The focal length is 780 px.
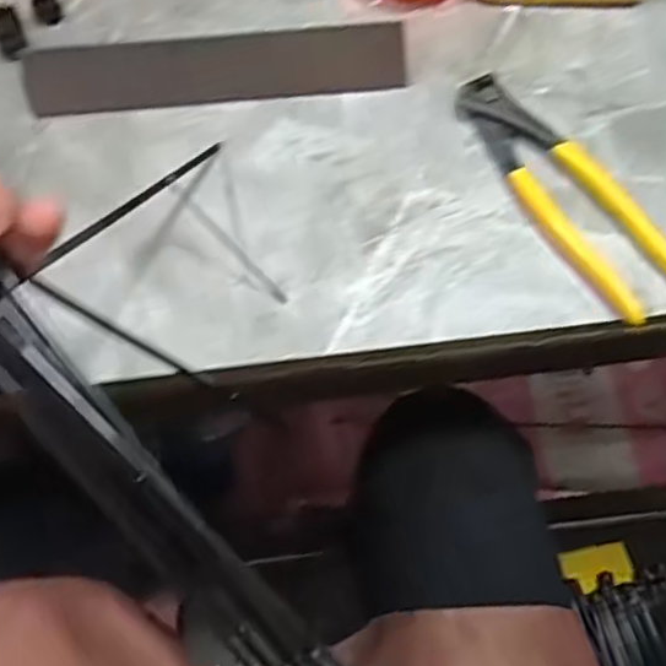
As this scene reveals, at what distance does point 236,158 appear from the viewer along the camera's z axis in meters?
0.441

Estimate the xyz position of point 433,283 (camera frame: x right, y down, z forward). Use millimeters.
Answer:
(53, -26, 413)

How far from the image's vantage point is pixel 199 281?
0.407 metres

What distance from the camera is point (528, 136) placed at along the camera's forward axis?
17.85 inches

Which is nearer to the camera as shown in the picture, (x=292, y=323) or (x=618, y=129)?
(x=292, y=323)

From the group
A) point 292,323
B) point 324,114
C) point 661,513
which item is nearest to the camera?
point 292,323

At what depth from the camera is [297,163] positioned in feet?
1.446

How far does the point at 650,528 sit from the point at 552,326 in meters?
0.853

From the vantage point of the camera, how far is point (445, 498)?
511 mm

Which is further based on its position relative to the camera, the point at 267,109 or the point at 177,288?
the point at 267,109

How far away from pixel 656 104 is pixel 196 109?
0.275m

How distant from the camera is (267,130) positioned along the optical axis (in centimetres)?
45.0

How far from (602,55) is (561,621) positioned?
0.351 meters

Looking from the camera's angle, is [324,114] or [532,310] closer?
[532,310]

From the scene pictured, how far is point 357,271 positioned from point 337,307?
25 millimetres

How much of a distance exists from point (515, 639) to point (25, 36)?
467 millimetres

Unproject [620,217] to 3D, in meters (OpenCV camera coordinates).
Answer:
(0.155, -0.062, 0.428)

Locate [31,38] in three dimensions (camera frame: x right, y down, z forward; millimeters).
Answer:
(-182, -178, 475)

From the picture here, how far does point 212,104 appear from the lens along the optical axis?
0.463 meters

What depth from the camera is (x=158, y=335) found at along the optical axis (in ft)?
1.283

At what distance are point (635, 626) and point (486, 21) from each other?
82.4cm

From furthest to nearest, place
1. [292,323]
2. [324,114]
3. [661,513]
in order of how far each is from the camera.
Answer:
1. [661,513]
2. [324,114]
3. [292,323]

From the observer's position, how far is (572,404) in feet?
4.065
